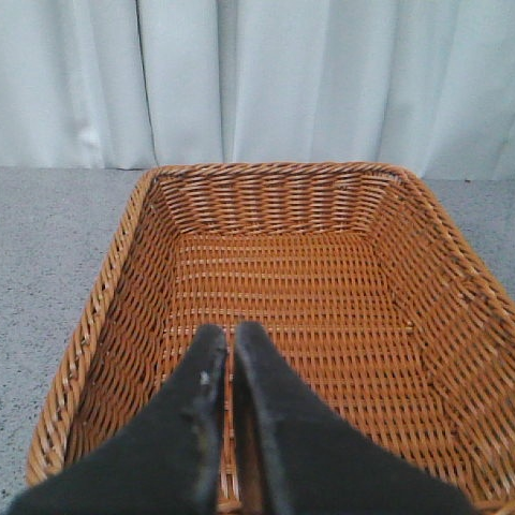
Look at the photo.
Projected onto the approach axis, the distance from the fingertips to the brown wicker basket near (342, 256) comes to 12.0 inches.
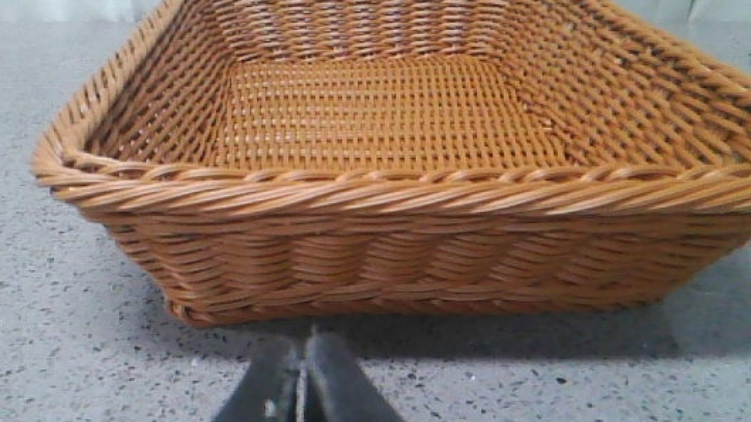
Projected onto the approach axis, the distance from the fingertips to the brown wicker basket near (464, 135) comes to 9.7 inches.
